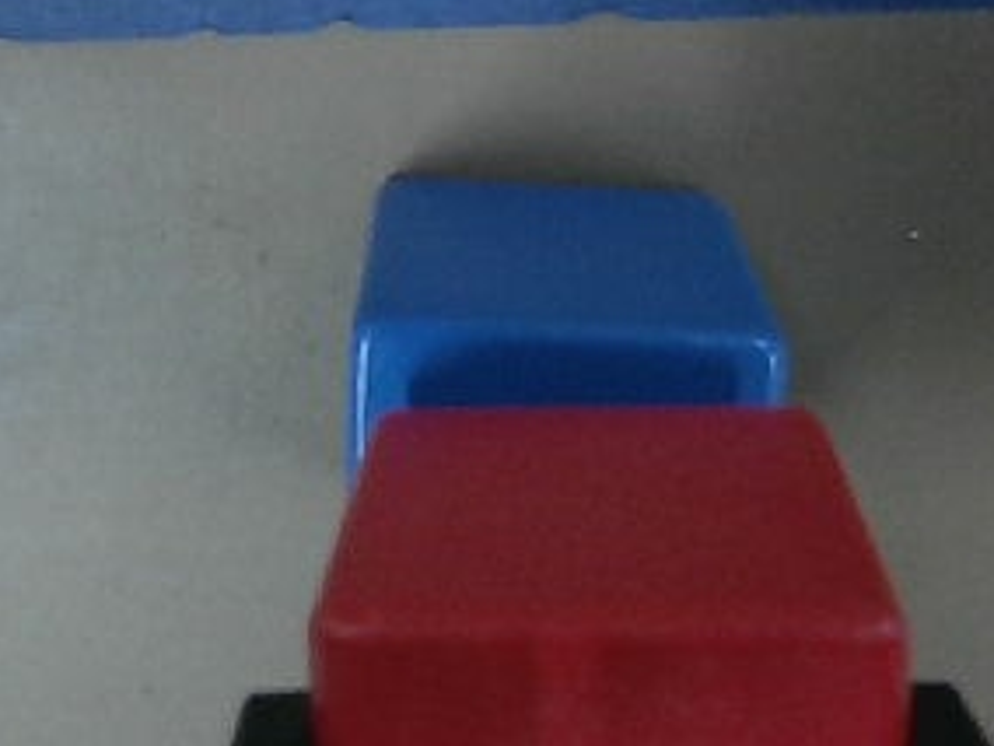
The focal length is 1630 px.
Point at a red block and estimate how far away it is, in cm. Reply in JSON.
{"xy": [614, 628], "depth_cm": 13.9}
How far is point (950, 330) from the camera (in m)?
0.237
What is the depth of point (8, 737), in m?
0.259
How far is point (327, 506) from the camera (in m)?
0.245
